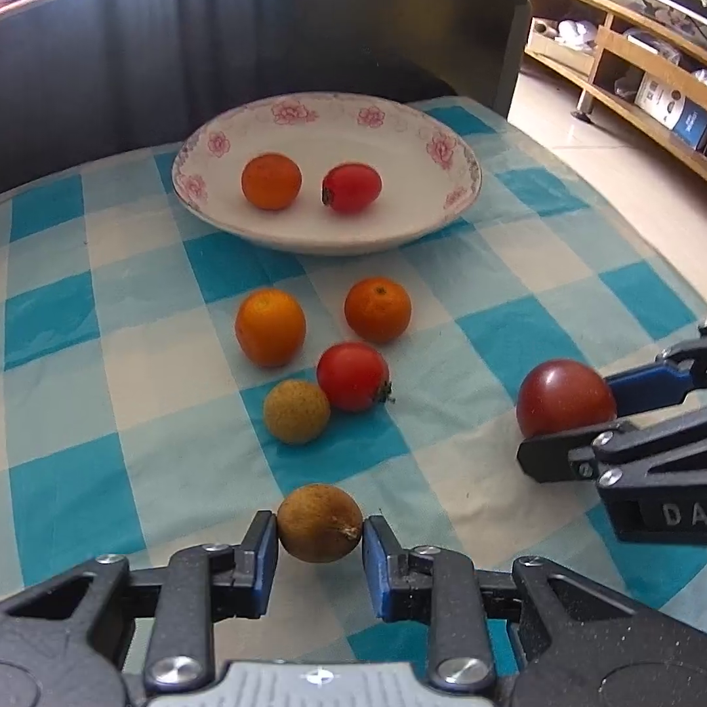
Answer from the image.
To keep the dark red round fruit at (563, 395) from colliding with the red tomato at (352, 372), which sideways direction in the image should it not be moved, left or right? left
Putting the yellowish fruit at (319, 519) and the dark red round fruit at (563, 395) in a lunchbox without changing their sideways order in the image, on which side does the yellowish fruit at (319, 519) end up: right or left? left
